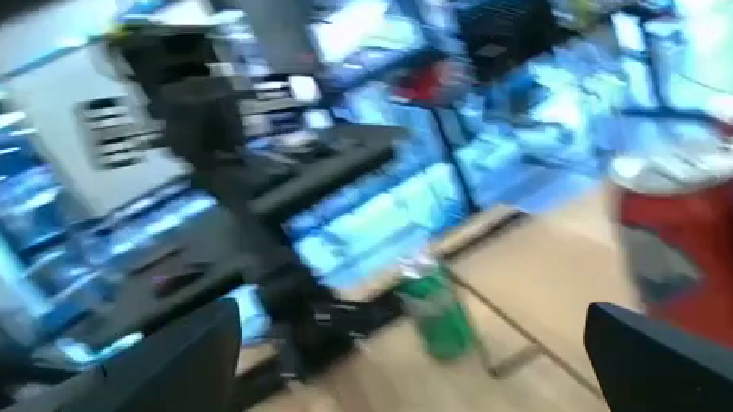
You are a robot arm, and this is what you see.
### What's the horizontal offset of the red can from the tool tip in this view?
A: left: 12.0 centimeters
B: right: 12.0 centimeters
B

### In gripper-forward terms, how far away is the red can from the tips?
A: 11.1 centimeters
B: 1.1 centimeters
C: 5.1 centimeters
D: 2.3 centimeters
A

